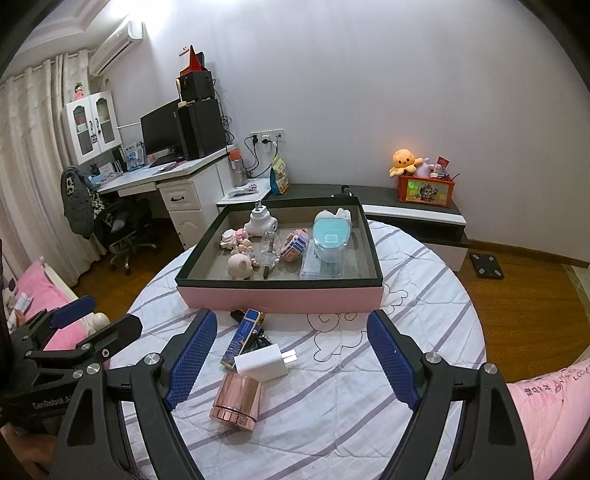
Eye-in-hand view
The depth of the surface at [114, 139] is 1650 mm.
In this image, the depth of the surface at [233, 276] is roughly 342 mm.
Measured from the camera, the surface at [440, 205] is 1084 mm away.
In this image, the depth of the surface at [444, 199] is roughly 1053 mm.
The z-distance from the camera to the surface at [243, 95] is 1232 mm.
In this image, the depth of the surface at [277, 205] is roughly 459 mm.
